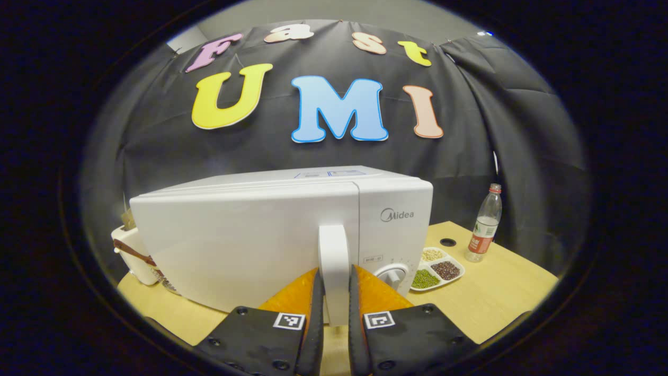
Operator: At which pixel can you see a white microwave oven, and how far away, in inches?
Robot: (250, 236), 5.1 in
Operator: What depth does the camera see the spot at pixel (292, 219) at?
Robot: 5.1 in
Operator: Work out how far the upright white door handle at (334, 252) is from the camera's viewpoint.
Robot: 4.5 in
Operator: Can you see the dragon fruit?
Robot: Nope
